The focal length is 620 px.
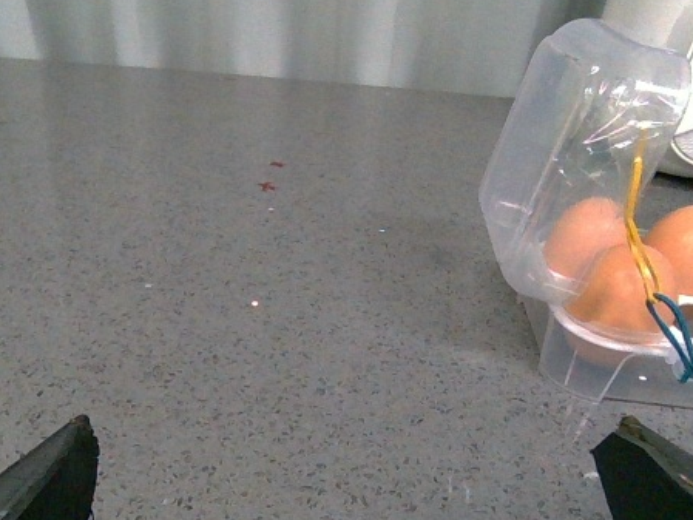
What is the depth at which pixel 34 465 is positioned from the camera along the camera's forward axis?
7.9cm

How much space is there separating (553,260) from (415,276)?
82mm

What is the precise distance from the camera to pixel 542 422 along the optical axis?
258mm

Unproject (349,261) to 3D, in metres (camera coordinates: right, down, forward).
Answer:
(0.001, 0.001, 0.365)

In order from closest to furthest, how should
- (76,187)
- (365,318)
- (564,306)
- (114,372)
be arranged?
(114,372) → (564,306) → (365,318) → (76,187)

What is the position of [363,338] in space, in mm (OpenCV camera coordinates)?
(8, 38, 297)

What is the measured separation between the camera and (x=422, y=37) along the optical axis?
2.442 ft

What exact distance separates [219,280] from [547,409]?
0.177 m

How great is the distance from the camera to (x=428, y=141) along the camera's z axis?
1.926ft

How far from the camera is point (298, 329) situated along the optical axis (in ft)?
0.979

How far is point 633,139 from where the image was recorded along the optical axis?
0.790 ft

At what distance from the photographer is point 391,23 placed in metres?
0.738

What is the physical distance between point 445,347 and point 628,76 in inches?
5.34

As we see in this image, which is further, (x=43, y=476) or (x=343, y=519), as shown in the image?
(x=343, y=519)

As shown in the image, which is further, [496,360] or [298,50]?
[298,50]

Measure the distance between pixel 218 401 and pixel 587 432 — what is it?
0.151 m

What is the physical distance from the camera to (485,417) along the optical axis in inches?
10.08

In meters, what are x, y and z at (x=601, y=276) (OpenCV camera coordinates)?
(0.105, 0.008, 0.265)

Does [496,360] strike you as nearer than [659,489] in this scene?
No

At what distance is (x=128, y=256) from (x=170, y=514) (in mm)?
185

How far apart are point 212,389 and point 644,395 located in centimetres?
18.6

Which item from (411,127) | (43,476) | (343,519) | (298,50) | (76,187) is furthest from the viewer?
(298,50)

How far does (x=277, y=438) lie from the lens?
0.760 feet
